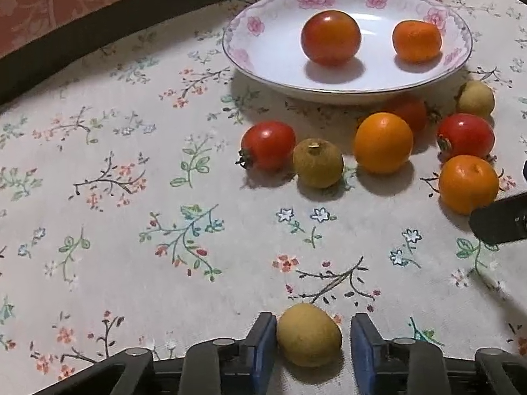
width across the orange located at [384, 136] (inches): 1.3
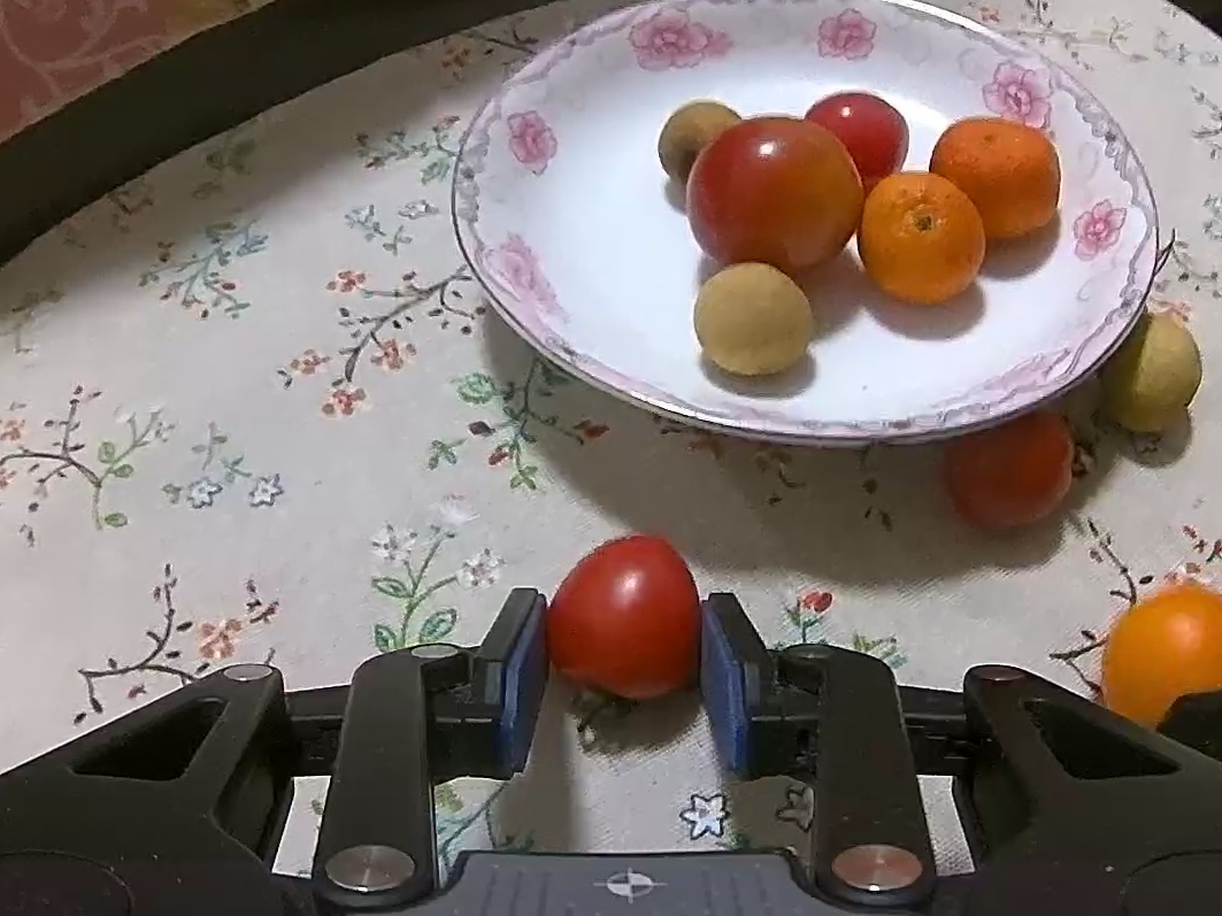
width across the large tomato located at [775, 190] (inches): 1.6
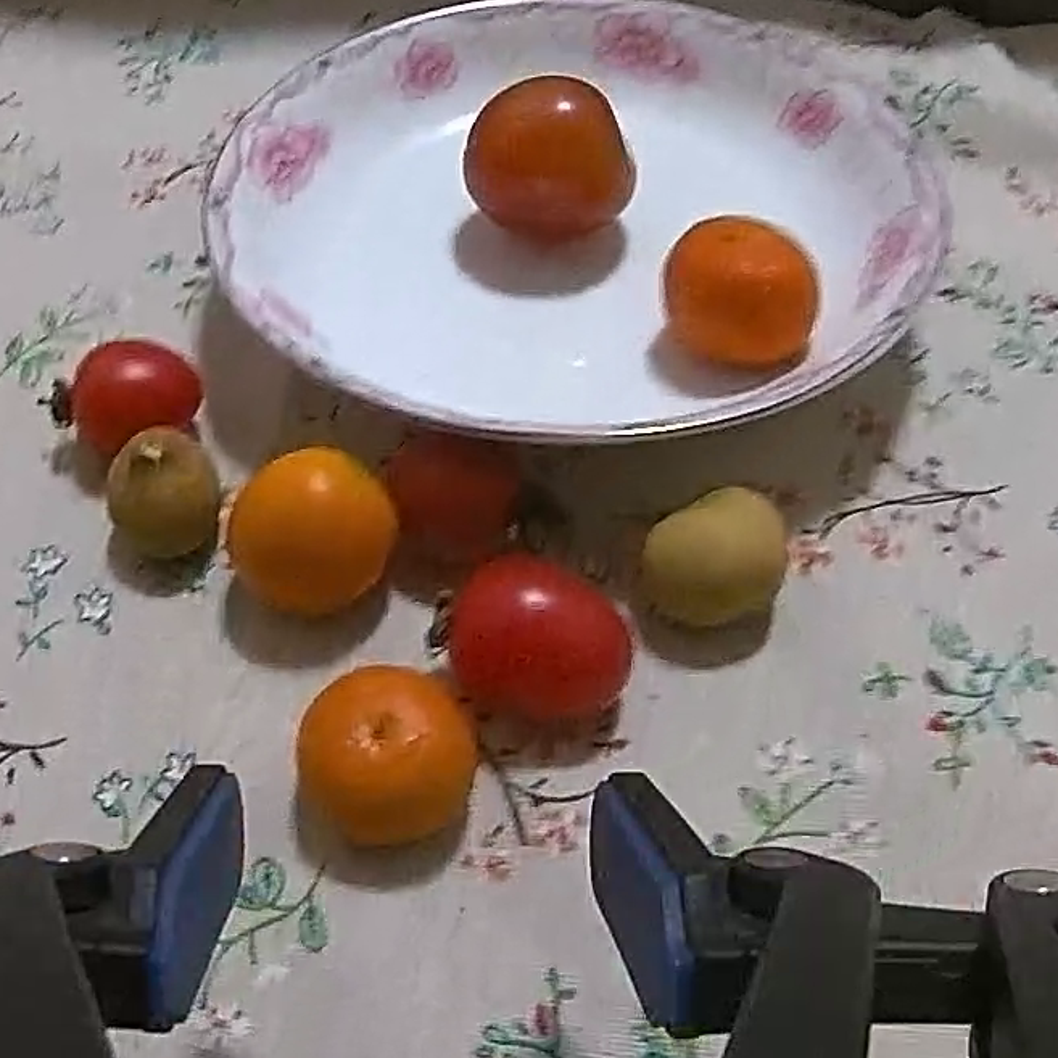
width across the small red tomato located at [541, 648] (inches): 1.3
